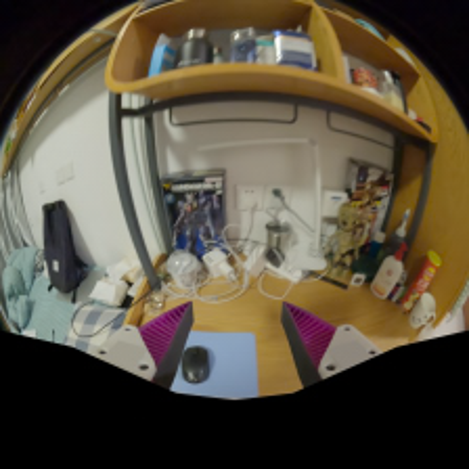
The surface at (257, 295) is 0.0 cm above the table.
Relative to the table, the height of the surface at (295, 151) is 36.7 cm.
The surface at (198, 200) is 23.4 cm above the table.
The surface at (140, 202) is 22.1 cm above the table.
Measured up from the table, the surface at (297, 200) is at 19.8 cm.
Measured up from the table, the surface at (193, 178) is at 30.2 cm.
